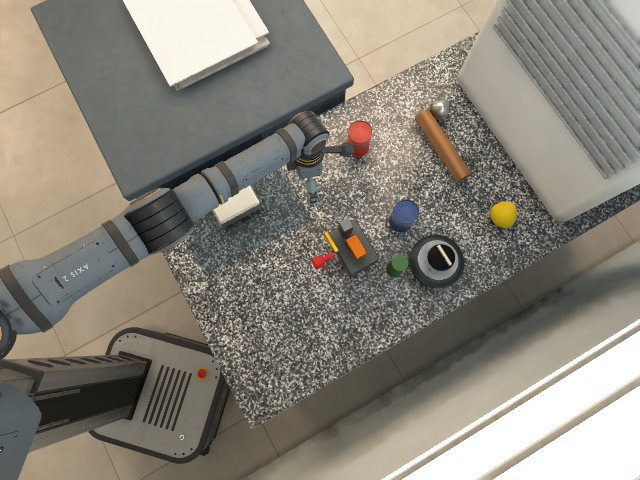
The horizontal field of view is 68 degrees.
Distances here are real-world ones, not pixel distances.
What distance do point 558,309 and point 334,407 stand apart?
946 mm

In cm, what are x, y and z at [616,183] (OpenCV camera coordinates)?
(66.9, -12.7, 106.4)

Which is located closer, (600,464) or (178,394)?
(600,464)

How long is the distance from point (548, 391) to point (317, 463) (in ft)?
2.932

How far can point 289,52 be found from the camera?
139.3 cm

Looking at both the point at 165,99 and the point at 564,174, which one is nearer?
the point at 564,174

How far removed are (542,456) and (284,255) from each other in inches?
34.88

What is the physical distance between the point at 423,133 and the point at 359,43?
1.123 m

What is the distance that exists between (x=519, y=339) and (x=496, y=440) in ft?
3.064

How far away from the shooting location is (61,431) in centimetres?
125.1

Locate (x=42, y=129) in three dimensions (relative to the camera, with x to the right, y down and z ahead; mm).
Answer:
(-1315, -524, 2235)

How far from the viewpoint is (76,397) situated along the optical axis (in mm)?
1280

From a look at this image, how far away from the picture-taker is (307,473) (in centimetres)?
138.4

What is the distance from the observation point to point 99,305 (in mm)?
2052

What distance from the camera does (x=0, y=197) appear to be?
2163mm

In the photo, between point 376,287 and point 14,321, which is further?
point 376,287

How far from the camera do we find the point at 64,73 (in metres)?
1.383

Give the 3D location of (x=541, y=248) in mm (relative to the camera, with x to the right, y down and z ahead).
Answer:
(627, 24, 1336)

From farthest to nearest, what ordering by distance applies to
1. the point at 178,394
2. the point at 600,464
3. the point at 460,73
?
the point at 178,394 > the point at 460,73 > the point at 600,464

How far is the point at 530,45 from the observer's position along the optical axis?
1.080m

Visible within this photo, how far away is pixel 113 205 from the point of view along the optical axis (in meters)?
2.151

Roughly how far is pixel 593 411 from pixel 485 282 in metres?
0.746

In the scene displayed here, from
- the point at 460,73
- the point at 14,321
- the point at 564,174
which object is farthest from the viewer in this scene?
the point at 460,73
